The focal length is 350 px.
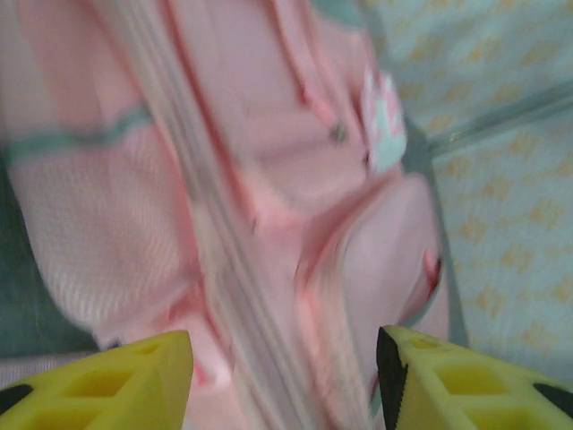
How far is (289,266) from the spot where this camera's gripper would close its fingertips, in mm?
86

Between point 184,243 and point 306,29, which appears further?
point 306,29

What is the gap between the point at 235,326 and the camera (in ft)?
0.505

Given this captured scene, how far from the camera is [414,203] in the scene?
0.991ft

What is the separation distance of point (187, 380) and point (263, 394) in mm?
83

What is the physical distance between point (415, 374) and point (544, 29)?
64.3cm

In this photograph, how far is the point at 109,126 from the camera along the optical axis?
15.4 cm

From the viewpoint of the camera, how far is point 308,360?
181mm

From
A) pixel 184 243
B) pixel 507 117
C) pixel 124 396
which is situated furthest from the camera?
pixel 507 117

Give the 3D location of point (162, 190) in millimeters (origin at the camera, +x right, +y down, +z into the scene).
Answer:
(-54, -12, 159)

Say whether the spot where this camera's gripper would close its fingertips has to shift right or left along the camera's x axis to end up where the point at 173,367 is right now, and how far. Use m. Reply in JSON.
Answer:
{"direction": "left", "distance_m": 0.025}

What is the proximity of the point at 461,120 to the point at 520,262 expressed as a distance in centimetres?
30.1

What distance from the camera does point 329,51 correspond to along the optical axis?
25.6cm

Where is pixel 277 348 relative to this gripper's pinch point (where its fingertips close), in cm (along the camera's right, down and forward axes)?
(-0.4, 2.8, 7.1)

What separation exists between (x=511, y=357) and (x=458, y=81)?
0.498 metres

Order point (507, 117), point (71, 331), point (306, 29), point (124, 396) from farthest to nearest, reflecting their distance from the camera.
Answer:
point (507, 117) → point (306, 29) → point (71, 331) → point (124, 396)

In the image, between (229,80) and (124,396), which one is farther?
(229,80)

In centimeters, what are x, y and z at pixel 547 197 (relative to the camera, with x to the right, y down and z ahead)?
(48.4, -3.4, 63.6)

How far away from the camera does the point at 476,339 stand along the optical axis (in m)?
0.667

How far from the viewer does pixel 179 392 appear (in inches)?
3.22

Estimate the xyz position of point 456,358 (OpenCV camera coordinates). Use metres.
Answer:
(0.035, 0.029, 0.071)

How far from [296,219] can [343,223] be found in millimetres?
42

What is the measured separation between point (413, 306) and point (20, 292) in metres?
0.253

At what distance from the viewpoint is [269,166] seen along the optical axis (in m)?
0.172

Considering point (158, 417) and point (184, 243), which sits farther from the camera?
point (184, 243)

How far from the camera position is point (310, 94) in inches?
8.66

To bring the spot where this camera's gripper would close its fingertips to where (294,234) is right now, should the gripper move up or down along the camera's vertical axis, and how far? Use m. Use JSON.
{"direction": "up", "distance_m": 0.025}
